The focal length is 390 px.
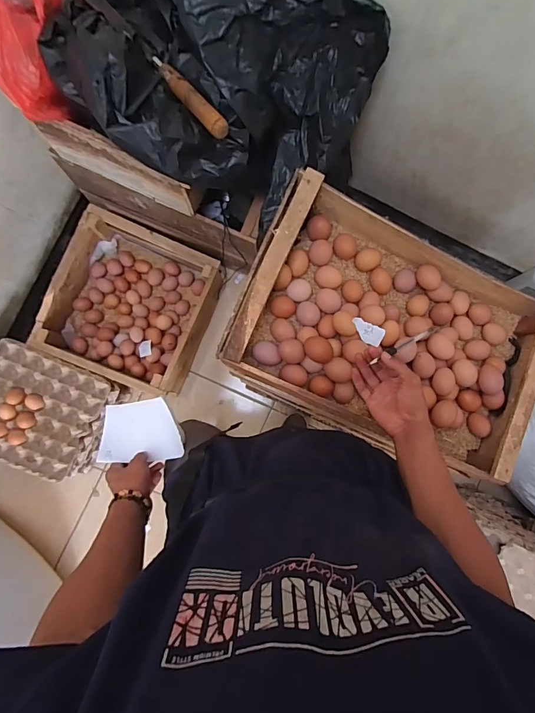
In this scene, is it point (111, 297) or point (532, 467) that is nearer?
point (532, 467)

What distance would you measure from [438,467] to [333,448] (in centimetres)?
13.8

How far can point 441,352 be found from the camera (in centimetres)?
68.8

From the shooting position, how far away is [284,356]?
0.679m

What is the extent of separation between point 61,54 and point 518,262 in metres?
1.334

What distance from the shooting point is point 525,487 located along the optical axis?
43.42 inches

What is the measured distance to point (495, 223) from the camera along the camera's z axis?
45.69 inches

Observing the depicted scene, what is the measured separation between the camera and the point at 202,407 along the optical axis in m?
1.368

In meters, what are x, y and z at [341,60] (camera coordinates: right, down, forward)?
(0.166, -0.598, 0.845)

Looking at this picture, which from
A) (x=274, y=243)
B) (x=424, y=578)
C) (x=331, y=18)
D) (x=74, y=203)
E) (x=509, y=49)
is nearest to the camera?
(x=424, y=578)

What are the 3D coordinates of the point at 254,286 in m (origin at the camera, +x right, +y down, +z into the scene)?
(-0.009, -0.100, 0.619)

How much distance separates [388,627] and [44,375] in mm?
1184

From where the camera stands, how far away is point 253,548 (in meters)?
0.291

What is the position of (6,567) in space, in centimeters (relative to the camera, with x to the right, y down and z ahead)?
(-69.7, 59.6, 117.8)

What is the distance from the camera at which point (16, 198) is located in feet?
3.688

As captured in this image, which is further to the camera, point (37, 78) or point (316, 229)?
point (37, 78)

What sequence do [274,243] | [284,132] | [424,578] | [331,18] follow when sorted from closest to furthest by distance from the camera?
[424,578], [274,243], [331,18], [284,132]

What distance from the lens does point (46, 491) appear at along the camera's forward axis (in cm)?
137.8

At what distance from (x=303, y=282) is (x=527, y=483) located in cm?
99.1

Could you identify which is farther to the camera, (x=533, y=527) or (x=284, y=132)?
(x=533, y=527)

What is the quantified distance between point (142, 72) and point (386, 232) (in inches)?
22.30

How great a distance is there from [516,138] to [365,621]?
1045mm

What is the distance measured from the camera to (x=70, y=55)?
849mm
